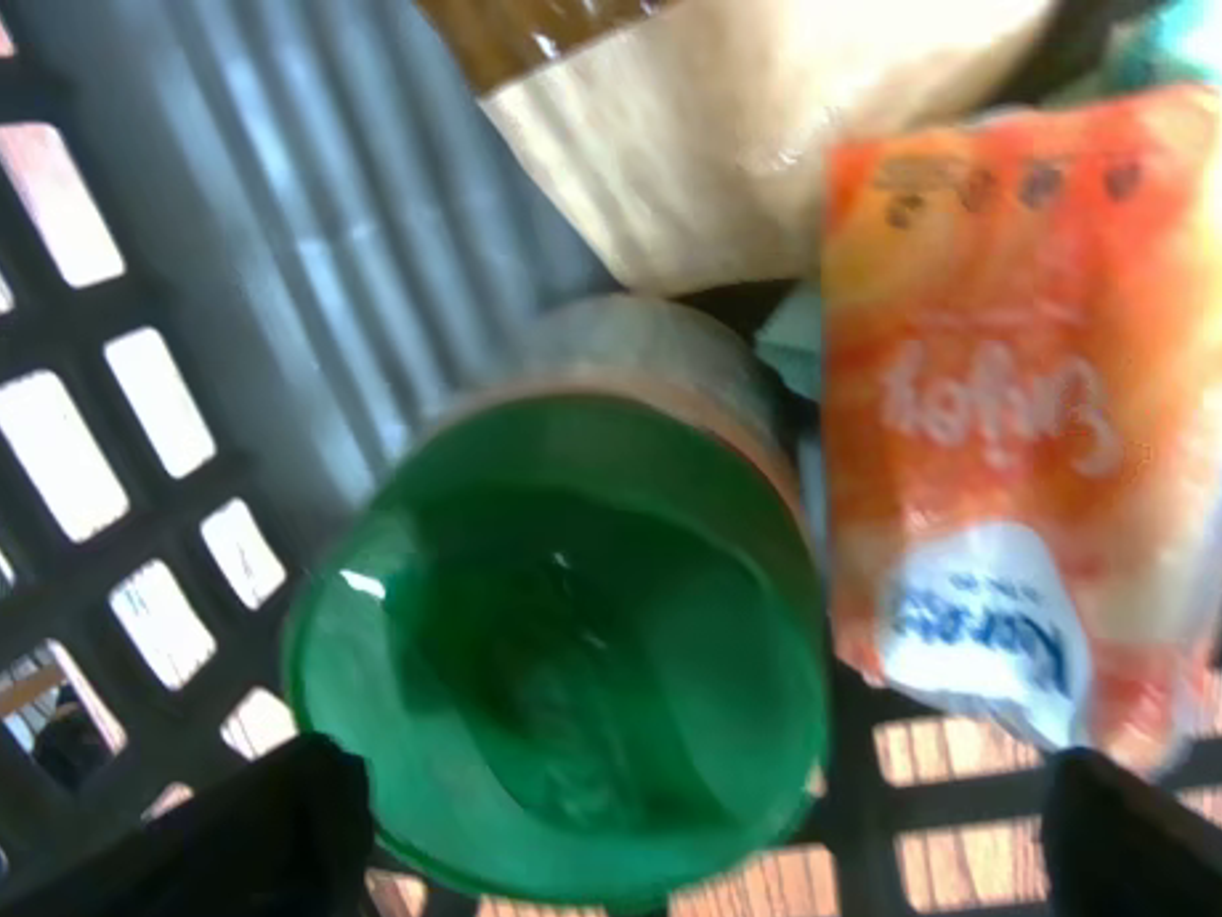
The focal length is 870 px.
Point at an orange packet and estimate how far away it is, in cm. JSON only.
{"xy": [1055, 240], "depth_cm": 9.2}
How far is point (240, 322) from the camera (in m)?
0.17
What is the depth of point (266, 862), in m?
0.08
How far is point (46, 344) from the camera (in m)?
0.13
